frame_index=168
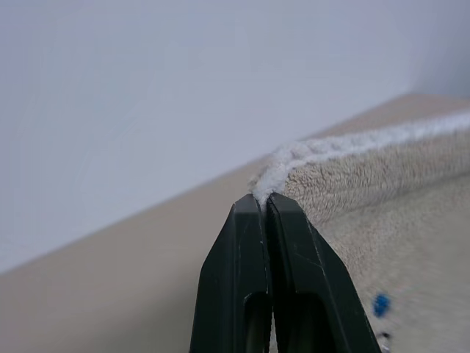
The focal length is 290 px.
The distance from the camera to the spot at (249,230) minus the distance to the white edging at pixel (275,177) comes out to -2.2 cm.
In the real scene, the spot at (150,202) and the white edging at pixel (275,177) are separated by 40.9 cm, point to point.
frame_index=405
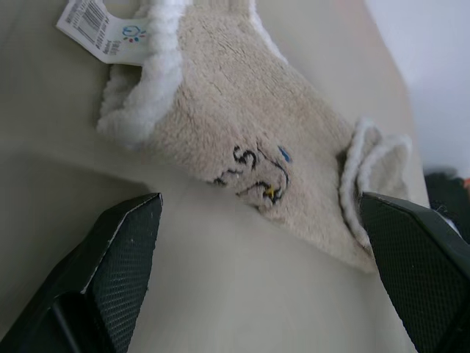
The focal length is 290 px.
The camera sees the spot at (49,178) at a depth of 7.8 cm.
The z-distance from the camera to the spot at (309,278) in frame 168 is 6.1 cm.
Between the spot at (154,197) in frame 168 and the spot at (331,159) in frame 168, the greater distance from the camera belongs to the spot at (154,197) in frame 168.
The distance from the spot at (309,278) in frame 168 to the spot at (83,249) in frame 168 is 42.8 cm.
